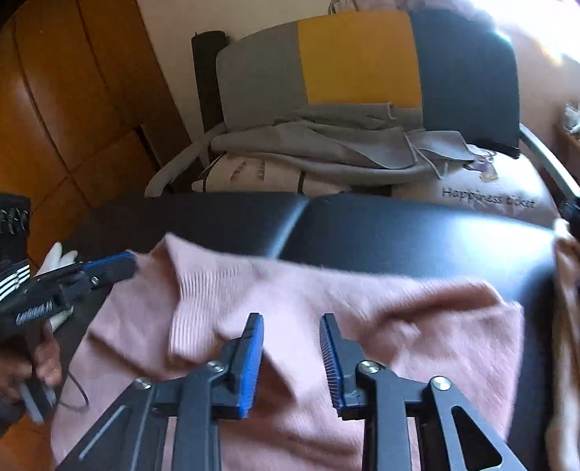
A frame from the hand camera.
Input: ok so the spot at pixel (294, 400) and the spot at pixel (471, 259), which one is further away from the camera in this shot
Output: The spot at pixel (471, 259).
Input: Is the spot at pixel (371, 88) less than 60 inches from the camera? (Y/N)
Output: Y.
Input: By how much does the camera's distance to the spot at pixel (186, 137) exceed its distance to the spot at pixel (224, 245)?
Output: 34.6 inches.
Input: Which of the spot at pixel (302, 333) and the spot at pixel (250, 54) is the camera farther from?
Output: The spot at pixel (250, 54).
